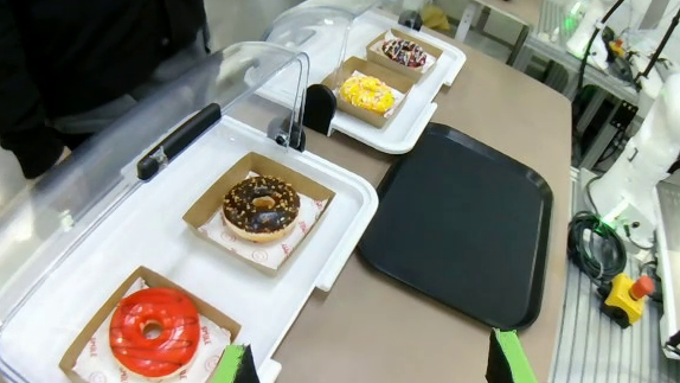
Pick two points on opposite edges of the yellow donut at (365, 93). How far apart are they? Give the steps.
Physical size ≈ 8.8 cm
Opposite edges: (343, 84), (392, 101)
Apparent size = sqrt((392 - 343)^2 + (101 - 84)^2) = 52 px
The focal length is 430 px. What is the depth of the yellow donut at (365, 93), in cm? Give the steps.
Depth = focal length * physical size / apparent size = 430 * 8.8 / 52 = 72.8 cm
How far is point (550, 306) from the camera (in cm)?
53.8
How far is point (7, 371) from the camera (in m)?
0.212
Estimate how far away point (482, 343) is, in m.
0.482
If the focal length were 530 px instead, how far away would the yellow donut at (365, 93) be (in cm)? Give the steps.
Depth = focal length * physical size / apparent size = 530 * 8.8 / 52 = 89.7 cm
